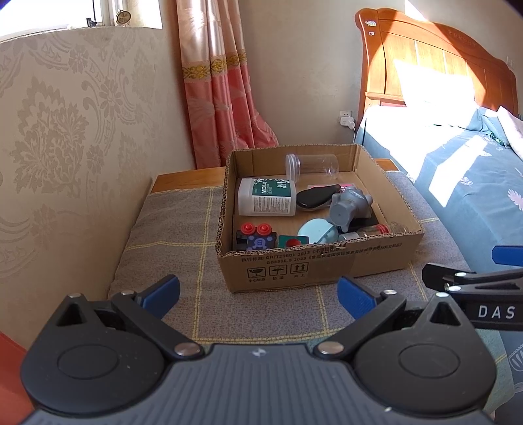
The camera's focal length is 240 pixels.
[request] depth check: the cardboard box vs the wooden headboard, which is farther
Answer in JSON.
[reply] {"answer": "wooden headboard"}
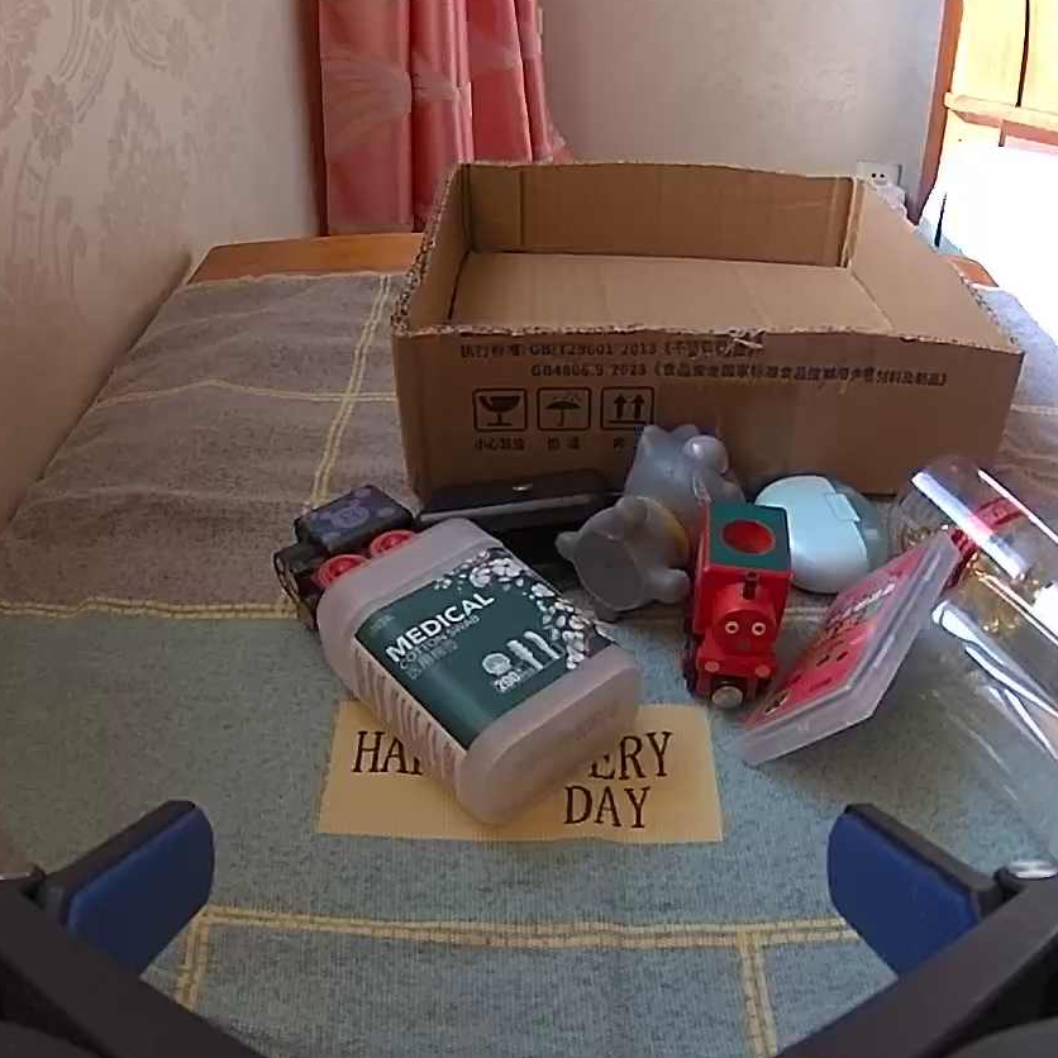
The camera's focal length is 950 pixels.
[request] depth check: the red toy train vs the small black toy near (339,534), which is farther
Answer in JSON.
[reply] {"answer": "small black toy"}
